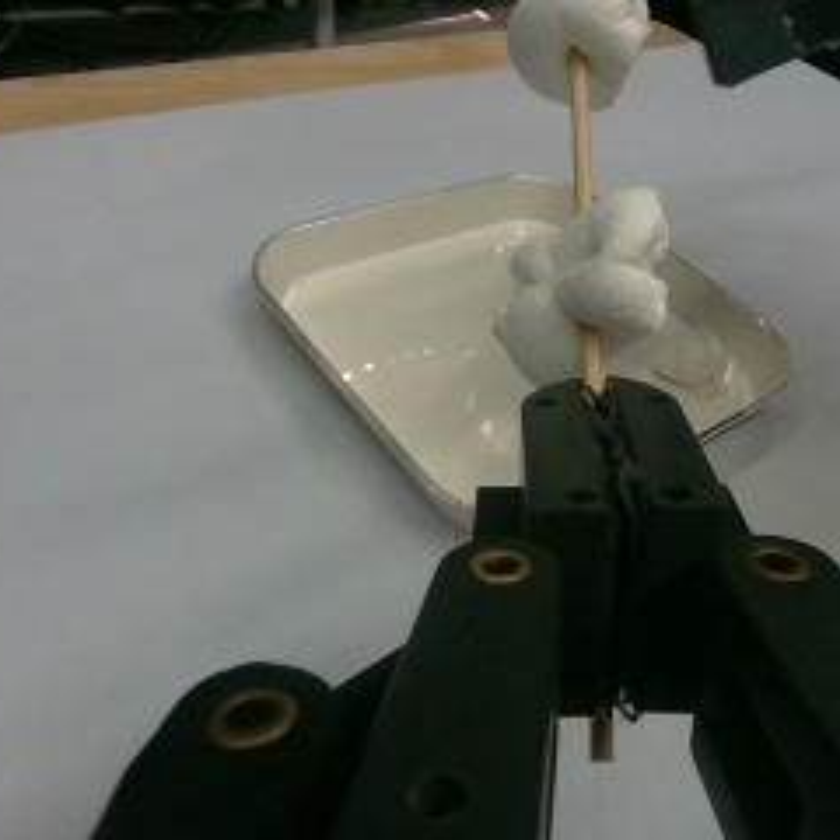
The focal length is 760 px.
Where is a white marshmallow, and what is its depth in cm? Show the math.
Location: (610, 292)
Endpoints: (602, 329), (624, 262)
Size in pixels = sqrt((624 - 602)^2 + (329 - 262)^2) = 71 px
Real size: about 1.1 cm
Depth = focal length * real size / size in pixels = 760 * 1.1 / 71 = 11.8 cm
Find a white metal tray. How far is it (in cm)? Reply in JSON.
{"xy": [383, 278], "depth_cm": 28.7}
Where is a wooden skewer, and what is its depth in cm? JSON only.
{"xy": [589, 341], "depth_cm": 12.2}
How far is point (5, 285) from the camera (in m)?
0.253
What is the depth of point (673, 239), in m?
0.351
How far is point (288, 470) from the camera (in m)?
0.219
